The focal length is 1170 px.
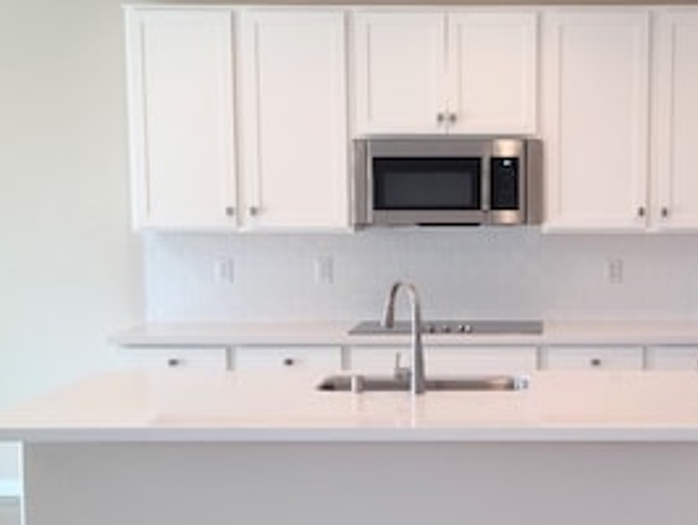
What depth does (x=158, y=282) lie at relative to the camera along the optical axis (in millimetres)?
6134

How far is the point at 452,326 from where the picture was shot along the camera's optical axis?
18.7 feet

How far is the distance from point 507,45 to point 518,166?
58 cm

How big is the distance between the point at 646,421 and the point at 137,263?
11.5ft

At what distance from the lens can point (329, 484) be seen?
360 cm

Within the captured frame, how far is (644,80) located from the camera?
17.7 feet

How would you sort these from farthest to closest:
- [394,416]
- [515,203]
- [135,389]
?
[515,203]
[135,389]
[394,416]

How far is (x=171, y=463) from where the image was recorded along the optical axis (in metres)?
3.65

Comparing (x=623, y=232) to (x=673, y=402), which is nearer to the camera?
(x=673, y=402)

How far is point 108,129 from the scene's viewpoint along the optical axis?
616cm

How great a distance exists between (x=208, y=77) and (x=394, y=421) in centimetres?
284

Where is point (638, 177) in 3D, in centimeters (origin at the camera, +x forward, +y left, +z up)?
(542, -137, 41)

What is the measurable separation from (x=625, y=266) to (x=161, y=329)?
2.31 metres

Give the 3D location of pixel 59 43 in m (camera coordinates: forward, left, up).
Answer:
(6.17, 1.41, 1.08)

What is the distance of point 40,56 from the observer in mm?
6181

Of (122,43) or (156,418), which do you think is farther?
(122,43)

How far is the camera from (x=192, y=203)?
5.77 m

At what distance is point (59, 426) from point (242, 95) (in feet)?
8.54

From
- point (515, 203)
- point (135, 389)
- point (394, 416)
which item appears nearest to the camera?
point (394, 416)

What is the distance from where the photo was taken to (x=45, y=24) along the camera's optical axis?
617cm

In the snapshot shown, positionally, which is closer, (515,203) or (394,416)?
(394,416)

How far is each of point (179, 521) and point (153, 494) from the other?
11 cm

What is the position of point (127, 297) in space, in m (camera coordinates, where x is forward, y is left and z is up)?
(6.18, 1.10, -0.19)
